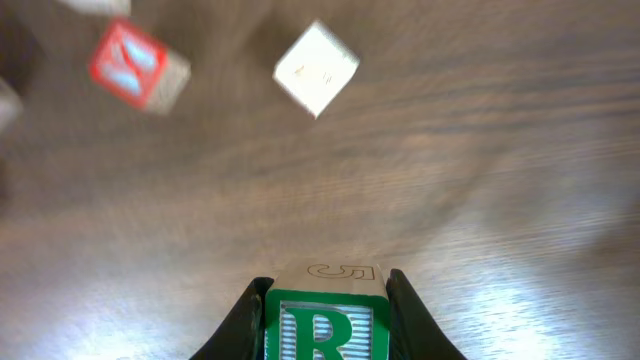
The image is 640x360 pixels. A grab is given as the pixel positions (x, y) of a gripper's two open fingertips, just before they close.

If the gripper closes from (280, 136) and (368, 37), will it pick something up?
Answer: Yes

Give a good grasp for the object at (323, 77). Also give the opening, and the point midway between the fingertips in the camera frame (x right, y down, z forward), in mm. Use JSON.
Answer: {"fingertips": [[279, 46], [350, 112]], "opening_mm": 54, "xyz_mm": [-3, -57, 183]}

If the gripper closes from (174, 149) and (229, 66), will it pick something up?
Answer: No

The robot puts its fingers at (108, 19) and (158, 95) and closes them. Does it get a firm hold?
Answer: No

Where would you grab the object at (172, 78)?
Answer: [[108, 127], [197, 17]]

